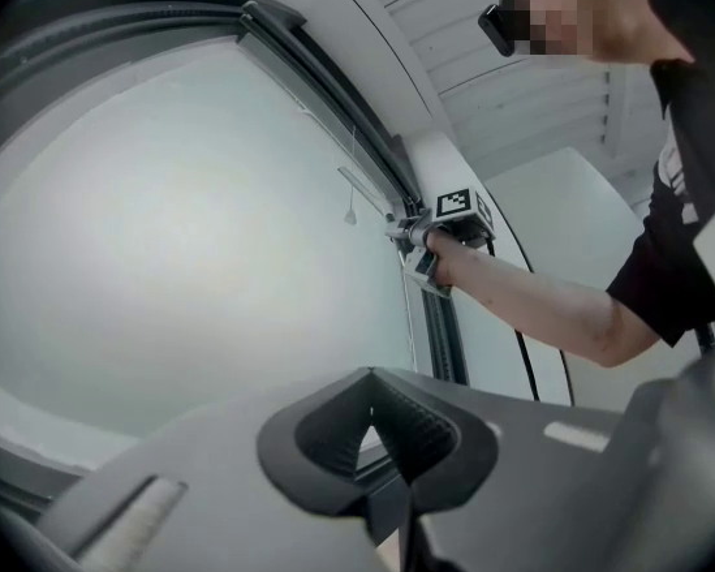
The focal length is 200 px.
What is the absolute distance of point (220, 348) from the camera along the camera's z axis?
0.161 metres

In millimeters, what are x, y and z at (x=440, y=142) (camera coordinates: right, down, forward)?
(422, -742, 820)

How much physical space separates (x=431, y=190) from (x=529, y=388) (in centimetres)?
77.8

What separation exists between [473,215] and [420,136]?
1099mm

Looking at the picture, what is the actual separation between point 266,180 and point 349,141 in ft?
1.260

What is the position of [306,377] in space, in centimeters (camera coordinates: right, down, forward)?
(-6.2, 11.0, 22.6)

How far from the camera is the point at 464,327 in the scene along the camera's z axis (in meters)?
0.503

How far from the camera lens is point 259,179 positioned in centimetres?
25.3

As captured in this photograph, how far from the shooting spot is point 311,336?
0.254 metres

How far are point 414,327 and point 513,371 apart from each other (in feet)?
0.916

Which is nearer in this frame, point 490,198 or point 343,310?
point 343,310

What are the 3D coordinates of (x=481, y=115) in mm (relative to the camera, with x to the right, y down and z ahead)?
(927, -1307, 1032)

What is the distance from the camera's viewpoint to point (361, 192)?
516 millimetres

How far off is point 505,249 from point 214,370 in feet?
2.240

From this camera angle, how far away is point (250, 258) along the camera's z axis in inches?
8.48

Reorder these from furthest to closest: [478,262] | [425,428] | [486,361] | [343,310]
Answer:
1. [486,361]
2. [343,310]
3. [478,262]
4. [425,428]

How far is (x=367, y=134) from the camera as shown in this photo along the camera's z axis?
48.2cm

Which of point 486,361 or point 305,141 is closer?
point 305,141

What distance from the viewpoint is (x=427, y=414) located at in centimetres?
6.4

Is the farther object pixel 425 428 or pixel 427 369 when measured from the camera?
pixel 427 369

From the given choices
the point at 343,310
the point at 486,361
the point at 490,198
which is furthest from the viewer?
the point at 490,198

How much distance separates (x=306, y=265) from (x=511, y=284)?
27.3 centimetres

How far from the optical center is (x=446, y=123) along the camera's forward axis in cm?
99.4
